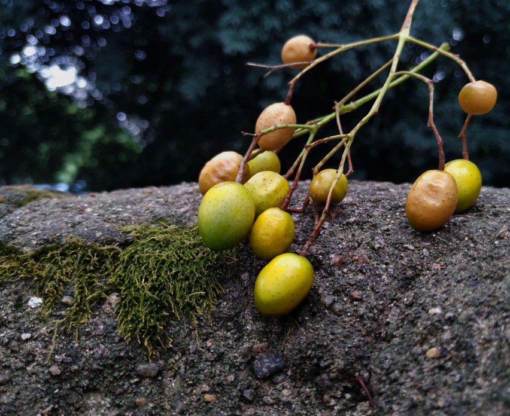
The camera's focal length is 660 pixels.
How far is the dark pebble at (267, 366) located from the ripe yellow fruit at (225, 216)? About 3.7 cm
How far is the point at (145, 271) located from the green stem at (373, 94)? About 8.3 cm
How far is the thin twig at (430, 115) located from the yellow berry at (283, 284)? About 5.8 cm
